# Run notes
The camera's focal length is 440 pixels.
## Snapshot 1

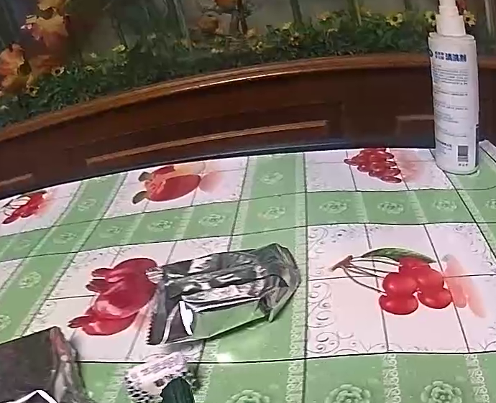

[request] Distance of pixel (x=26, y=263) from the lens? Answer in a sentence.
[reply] Pixel (x=26, y=263) sits 373 millimeters from the camera.
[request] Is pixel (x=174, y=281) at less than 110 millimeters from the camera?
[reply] No.
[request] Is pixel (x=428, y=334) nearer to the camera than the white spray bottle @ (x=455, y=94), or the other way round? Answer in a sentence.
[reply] When the white spray bottle @ (x=455, y=94) and pixel (x=428, y=334) are compared by distance to the camera, the closer is pixel (x=428, y=334).
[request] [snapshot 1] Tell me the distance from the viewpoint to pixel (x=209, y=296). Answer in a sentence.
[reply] Along the camera's viewing axis, pixel (x=209, y=296) is 248 millimeters out.
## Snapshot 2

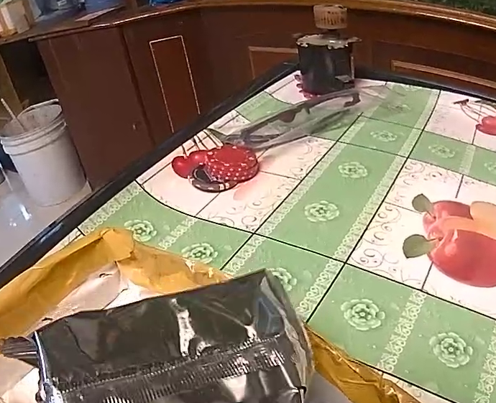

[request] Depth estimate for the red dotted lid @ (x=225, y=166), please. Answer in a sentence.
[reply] The distance from the camera to the red dotted lid @ (x=225, y=166) comes out to 321 millimeters.
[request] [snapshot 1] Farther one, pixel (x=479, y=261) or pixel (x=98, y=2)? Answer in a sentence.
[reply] Comparing pixel (x=479, y=261) with pixel (x=98, y=2), the object at greater depth is pixel (x=98, y=2).
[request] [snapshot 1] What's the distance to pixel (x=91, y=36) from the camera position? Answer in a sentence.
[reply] The distance from the camera to pixel (x=91, y=36) comes out to 1122 millimeters.
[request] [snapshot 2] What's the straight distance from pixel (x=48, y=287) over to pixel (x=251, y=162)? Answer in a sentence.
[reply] The segment joining pixel (x=48, y=287) and pixel (x=251, y=162) has a length of 177 millimeters.
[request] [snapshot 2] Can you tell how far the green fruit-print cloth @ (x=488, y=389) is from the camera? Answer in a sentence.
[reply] In camera coordinates, the green fruit-print cloth @ (x=488, y=389) has a depth of 169 millimeters.
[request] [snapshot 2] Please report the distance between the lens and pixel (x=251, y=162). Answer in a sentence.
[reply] From where the picture was taken, pixel (x=251, y=162) is about 327 millimeters away.
